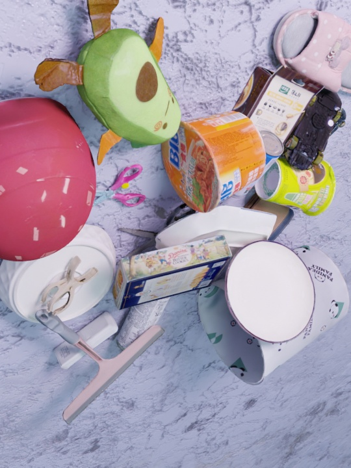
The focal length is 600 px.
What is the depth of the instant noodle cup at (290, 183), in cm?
111.9
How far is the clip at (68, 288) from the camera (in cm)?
95.9
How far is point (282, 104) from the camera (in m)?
0.98
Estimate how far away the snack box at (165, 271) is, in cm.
103.2
